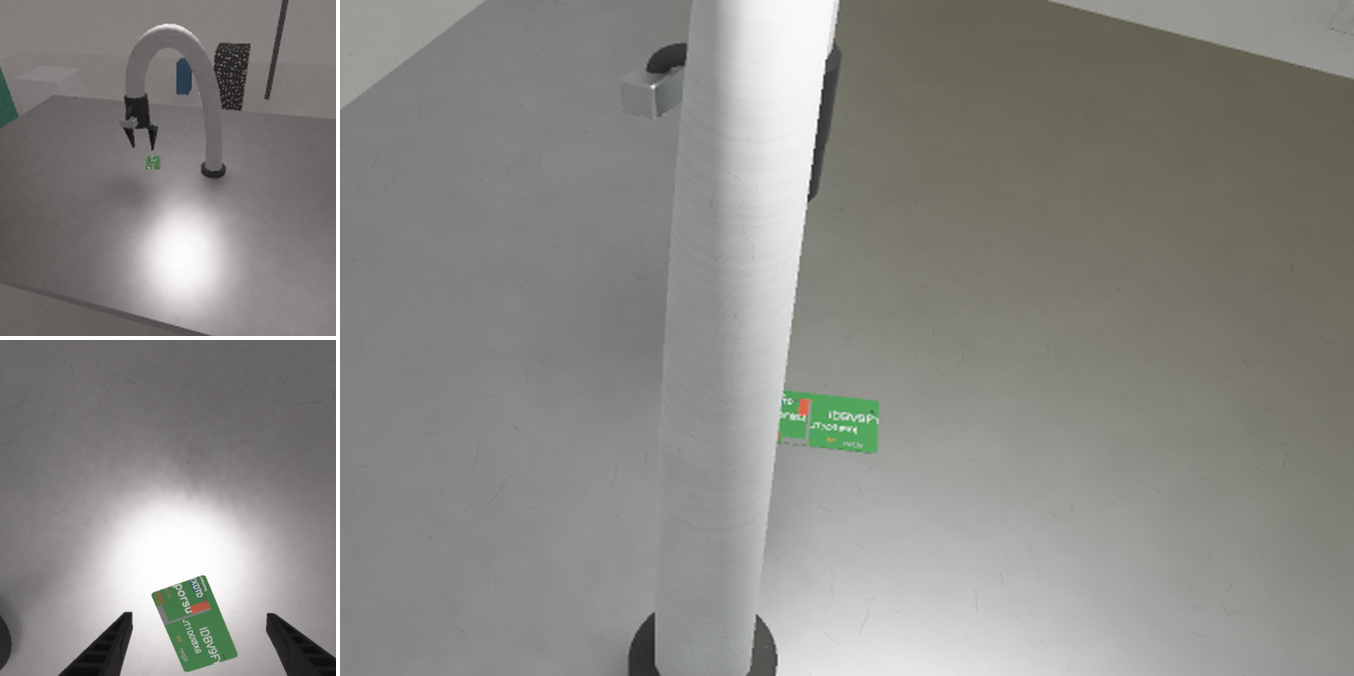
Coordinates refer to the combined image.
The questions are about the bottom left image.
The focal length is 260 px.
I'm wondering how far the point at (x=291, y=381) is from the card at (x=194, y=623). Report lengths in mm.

223 mm

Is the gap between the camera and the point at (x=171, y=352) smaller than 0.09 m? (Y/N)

N

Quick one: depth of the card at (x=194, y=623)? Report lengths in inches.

9.5 in

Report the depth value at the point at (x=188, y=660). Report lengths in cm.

24.8 cm

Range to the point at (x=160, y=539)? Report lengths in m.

0.234 m

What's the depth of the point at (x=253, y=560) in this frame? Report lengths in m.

0.229 m

